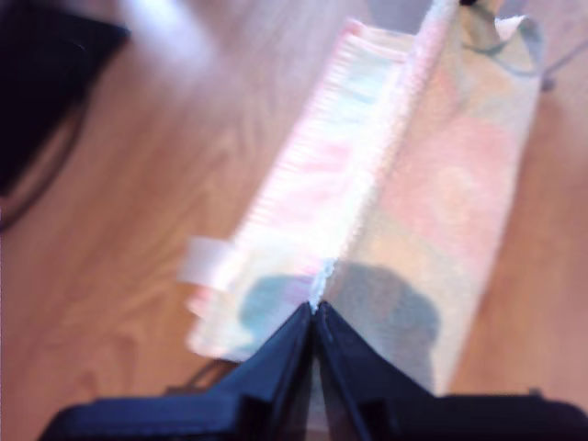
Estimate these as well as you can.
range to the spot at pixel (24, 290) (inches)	11.3
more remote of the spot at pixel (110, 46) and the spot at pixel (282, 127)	spot at pixel (110, 46)
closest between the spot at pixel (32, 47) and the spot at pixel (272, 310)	spot at pixel (272, 310)
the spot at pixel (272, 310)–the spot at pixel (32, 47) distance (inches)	13.6
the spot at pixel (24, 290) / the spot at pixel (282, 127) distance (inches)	8.3
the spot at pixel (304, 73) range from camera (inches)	12.0
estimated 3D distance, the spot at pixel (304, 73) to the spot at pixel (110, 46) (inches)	7.3
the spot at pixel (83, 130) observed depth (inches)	13.2
